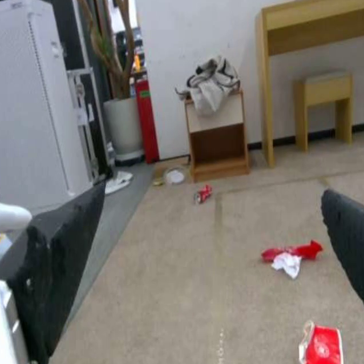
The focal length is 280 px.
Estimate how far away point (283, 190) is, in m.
1.611
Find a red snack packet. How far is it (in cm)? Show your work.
Position in the image: (322, 351)
Endpoints: (298, 351), (342, 351)
Size in the image = 342 - 298 = 44 px
Real size ≈ 10.8 cm
Depth = focal length · real size / size in the image = 280 · 10.8 / 44 = 68.7 cm
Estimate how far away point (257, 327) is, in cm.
84.1
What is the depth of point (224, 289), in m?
1.012
